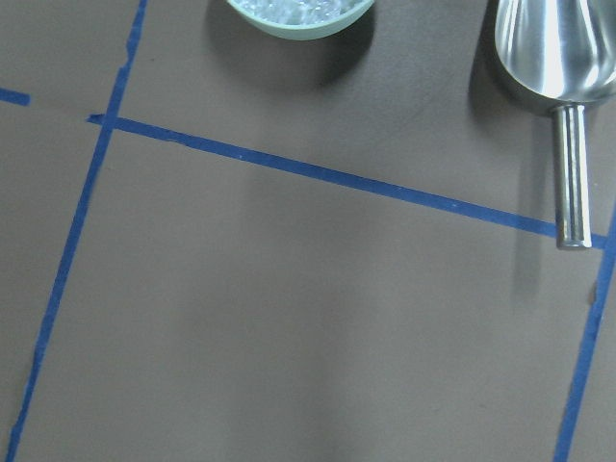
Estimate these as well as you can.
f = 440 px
(1) What distance separates point [560, 104] from the camera?
Solution: About 292 millimeters.
(2) Estimate the distance from the camera to point [525, 172].
Solution: Estimated at 334 millimeters.
(3) How distant is point [431, 263] from point [525, 172]?
Solution: ~98 millimeters
(4) Could you estimate how far point [551, 223] is from the camera?
Solution: It's roughly 331 millimeters from the lens.
(5) please estimate depth for point [441, 297]
Solution: Roughly 333 millimeters from the viewpoint.
(6) How much distance separates the camera from point [483, 321]?
Solution: Approximately 330 millimeters.
